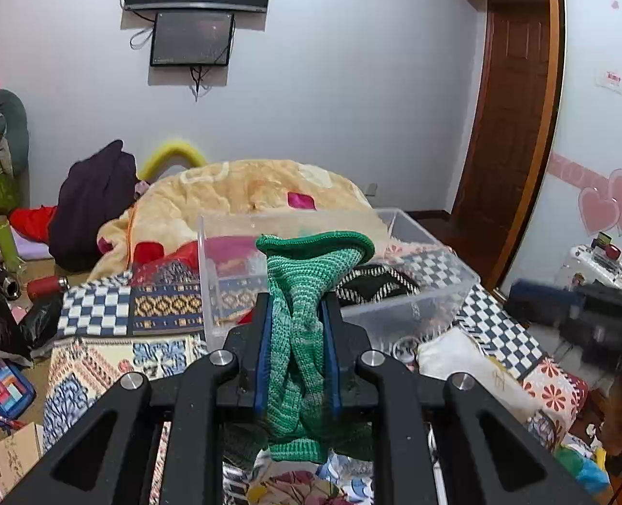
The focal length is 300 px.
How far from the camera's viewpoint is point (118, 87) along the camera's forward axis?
1065mm

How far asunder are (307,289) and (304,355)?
0.97 inches

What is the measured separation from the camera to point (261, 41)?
1.226 m

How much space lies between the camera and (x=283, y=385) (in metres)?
0.094

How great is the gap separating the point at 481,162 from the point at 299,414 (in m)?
2.413

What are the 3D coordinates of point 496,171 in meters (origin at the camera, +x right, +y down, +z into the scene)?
(1.392, -0.571, 1.838)

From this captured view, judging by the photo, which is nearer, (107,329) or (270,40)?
(107,329)

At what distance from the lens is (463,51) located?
166.4 cm

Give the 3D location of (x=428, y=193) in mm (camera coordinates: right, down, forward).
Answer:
(957, -464, 2242)

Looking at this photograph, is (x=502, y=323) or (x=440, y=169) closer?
(x=502, y=323)

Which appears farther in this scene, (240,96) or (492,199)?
(492,199)

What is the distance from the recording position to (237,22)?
1125mm

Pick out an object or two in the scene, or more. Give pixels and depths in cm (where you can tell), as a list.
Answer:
- white cloth (457,359)
- wooden door (510,117): 161.8 cm
- green knitted cloth (303,340): 10.0 cm
- beige blanket (250,190): 80.2 cm
- patterned quilt (154,306): 27.3 cm
- clear plastic bin (414,301)

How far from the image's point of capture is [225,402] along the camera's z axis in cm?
7.0

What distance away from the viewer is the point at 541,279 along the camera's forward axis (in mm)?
1112

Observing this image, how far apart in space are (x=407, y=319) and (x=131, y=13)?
1.661 m

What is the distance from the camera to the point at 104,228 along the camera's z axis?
23.18 inches

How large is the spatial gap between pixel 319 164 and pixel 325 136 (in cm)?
17.9
